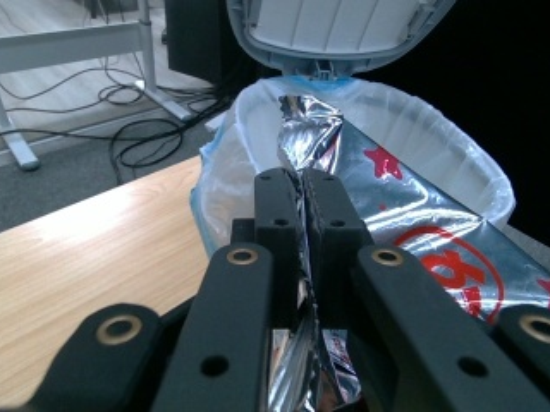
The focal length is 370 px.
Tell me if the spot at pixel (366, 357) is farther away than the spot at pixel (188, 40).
no
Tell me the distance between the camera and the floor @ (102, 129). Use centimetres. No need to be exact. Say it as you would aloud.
one hundred seventy-nine centimetres
